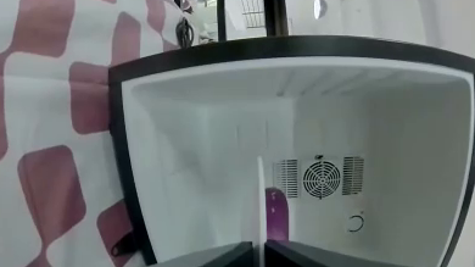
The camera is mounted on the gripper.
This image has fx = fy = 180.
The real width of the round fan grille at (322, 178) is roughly 85 millimeters.
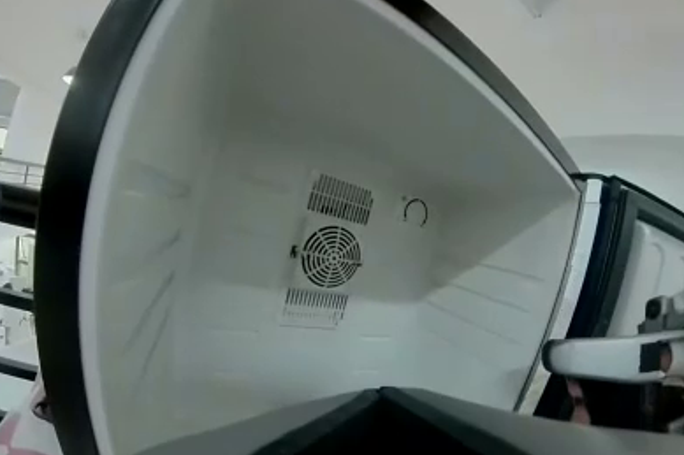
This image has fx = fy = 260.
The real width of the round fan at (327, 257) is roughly 82 millimeters.
